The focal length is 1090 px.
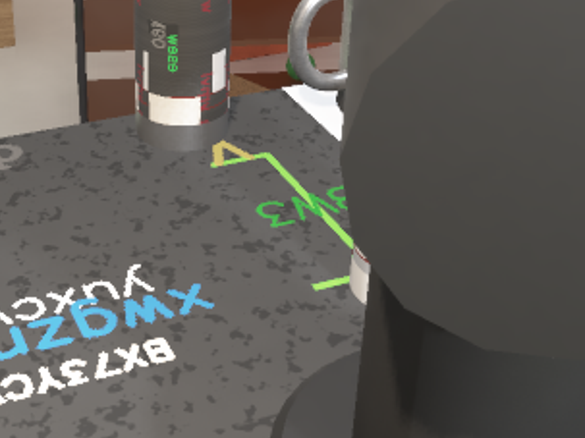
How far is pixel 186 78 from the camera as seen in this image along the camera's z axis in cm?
53.8

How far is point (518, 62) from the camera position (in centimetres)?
21.6

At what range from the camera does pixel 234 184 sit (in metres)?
0.54

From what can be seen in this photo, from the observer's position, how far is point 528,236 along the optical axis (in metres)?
0.24

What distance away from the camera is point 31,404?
397mm

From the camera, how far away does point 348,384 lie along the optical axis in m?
0.36

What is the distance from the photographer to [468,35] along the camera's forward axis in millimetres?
214
